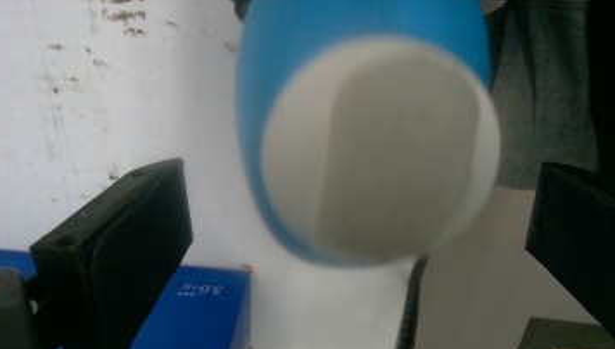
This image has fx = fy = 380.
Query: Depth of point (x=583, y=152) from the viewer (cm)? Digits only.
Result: 38.0
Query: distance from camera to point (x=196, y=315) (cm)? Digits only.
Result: 29.2
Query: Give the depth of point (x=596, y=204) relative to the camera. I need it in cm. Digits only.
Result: 7.3
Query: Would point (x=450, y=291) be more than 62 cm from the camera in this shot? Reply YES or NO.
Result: YES
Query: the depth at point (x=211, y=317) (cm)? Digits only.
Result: 29.2
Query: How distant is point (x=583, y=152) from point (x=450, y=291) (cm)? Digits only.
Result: 83.4
